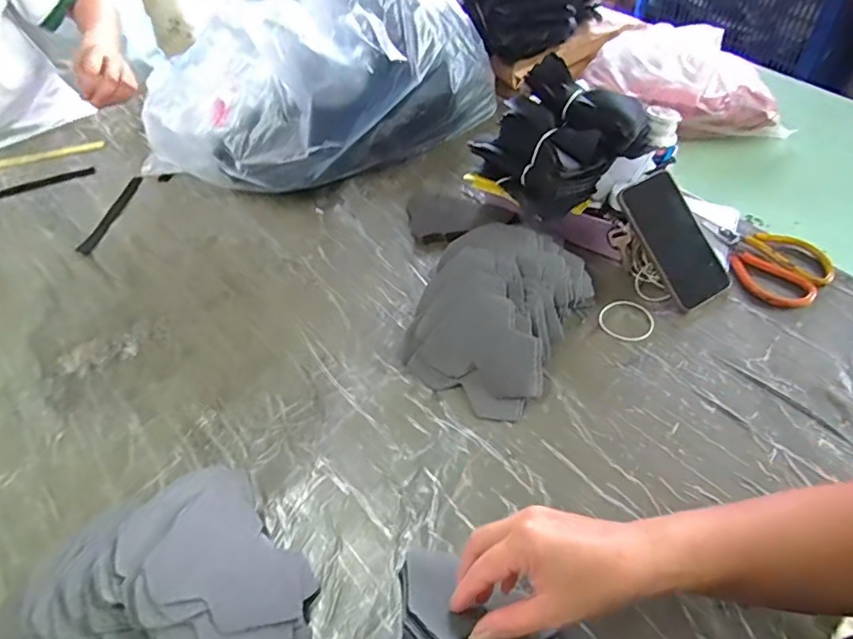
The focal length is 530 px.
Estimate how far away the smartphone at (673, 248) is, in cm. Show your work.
Edge pixels: (639, 181), (708, 300)
True size parallel to the image plane ≈ 15.9 cm
Apparent size = √((708 - 639)² + (300 - 181)²) = 138 px
Depth = focal length · true size / apparent size = 530 · 15.9 / 138 = 61.1 cm
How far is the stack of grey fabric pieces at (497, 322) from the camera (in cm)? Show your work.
Edge pixels: (529, 227), (439, 390)
True size parallel to the image plane ≈ 20.2 cm
Apparent size = √((529 - 439)² + (390 - 227)²) = 186 px
Depth = focal length · true size / apparent size = 530 · 20.2 / 186 = 57.6 cm
